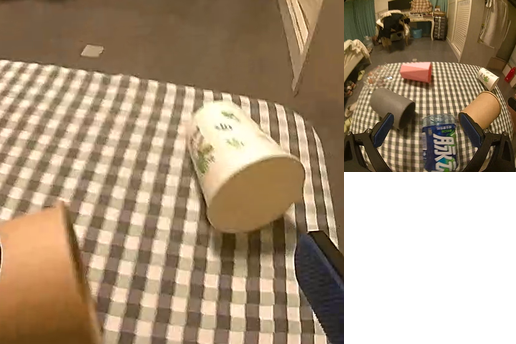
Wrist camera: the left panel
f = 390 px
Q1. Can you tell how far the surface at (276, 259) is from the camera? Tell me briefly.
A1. Somewhere near 264 mm.

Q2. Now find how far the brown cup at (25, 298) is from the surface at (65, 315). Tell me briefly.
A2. Estimated: 19 mm.

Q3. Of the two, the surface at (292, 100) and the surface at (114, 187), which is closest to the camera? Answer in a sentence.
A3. The surface at (114, 187) is closest.

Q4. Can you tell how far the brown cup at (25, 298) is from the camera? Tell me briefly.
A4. Roughly 150 mm from the viewpoint.

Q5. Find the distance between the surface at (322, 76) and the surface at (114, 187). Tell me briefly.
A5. Close to 1126 mm.

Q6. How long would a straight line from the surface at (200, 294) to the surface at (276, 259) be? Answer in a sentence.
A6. The distance is about 62 mm.

